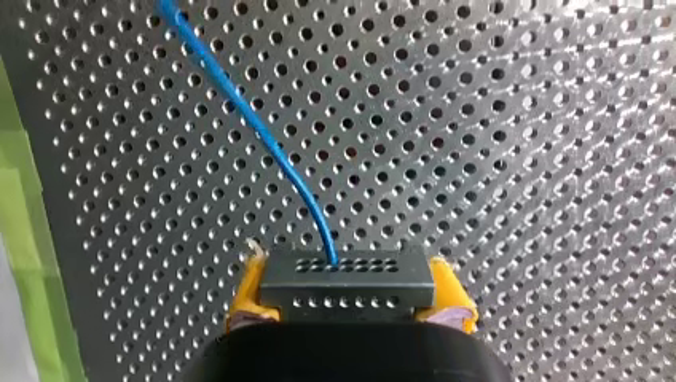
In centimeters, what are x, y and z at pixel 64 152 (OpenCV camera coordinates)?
(-20.1, -3.8, 35.1)

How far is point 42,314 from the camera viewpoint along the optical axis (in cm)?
39.5

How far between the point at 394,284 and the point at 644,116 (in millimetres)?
285

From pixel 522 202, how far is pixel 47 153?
34.4 centimetres

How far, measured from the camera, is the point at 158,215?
0.362 metres

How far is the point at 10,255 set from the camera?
38.1 centimetres

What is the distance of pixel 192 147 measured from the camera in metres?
0.342

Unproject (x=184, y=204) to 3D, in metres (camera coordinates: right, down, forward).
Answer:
(-0.115, 0.000, 0.356)

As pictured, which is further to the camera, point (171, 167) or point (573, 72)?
point (171, 167)

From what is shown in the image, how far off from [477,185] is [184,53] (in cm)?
22.0

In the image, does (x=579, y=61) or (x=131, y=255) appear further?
(x=131, y=255)

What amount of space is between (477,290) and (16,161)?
1.165ft

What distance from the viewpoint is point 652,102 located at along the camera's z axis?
1.016 feet

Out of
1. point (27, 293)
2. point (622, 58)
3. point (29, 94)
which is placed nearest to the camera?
point (622, 58)

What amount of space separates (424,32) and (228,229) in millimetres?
196

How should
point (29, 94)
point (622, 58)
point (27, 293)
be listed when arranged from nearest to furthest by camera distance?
point (622, 58), point (29, 94), point (27, 293)

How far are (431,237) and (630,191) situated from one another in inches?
5.38

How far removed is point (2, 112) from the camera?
1.136 feet

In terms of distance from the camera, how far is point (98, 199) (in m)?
0.361

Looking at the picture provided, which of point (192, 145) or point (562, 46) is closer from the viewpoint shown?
point (562, 46)

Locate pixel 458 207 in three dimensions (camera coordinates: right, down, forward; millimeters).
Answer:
(84, 2, 341)

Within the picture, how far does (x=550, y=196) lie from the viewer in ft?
1.092

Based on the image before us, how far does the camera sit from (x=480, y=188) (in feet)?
1.098
